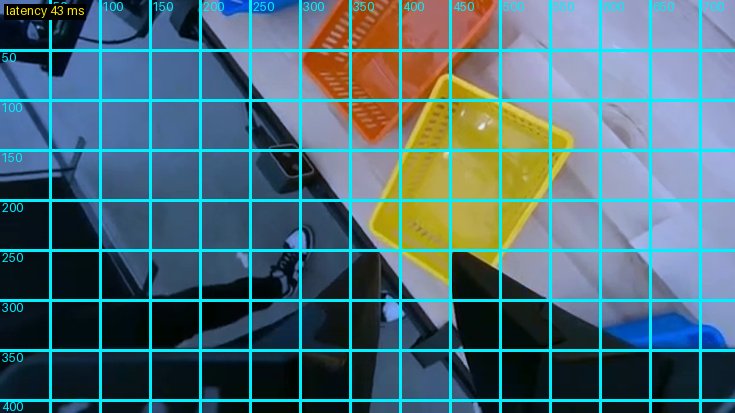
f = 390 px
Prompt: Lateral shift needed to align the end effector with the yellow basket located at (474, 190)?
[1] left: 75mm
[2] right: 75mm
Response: 2

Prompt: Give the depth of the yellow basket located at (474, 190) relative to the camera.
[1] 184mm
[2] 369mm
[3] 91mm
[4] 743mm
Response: 2

